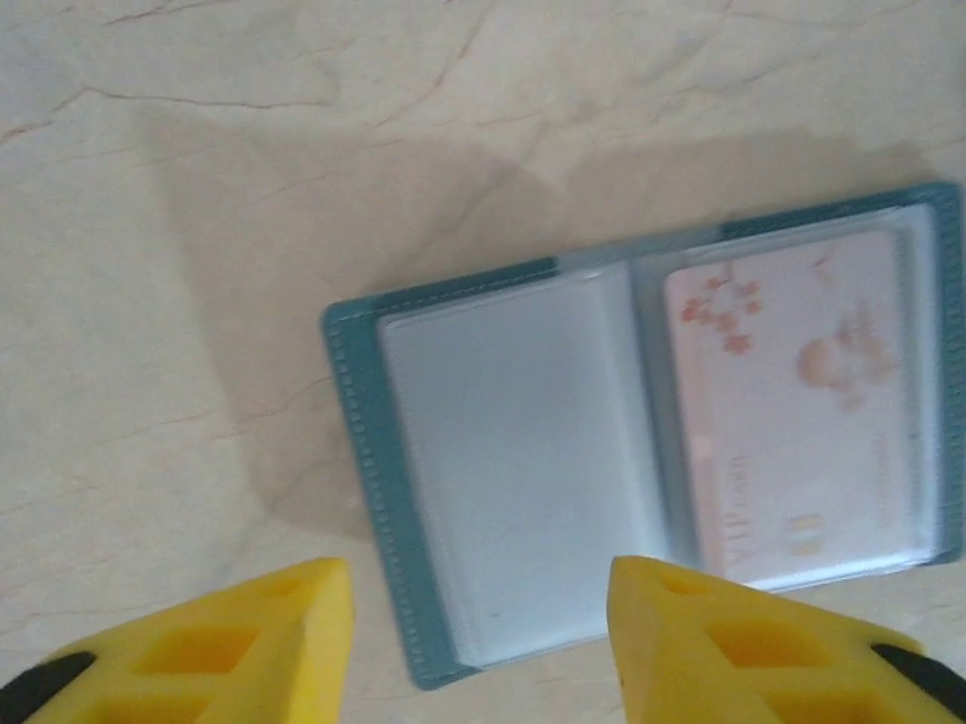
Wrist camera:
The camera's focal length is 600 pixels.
In the picture, would the white credit card be moved right or left to get to the card holder seen at (518,398)?
A) left B) right
=> A
Check this for me: is the white credit card wider than 0.024 m?
A) No B) Yes
=> B
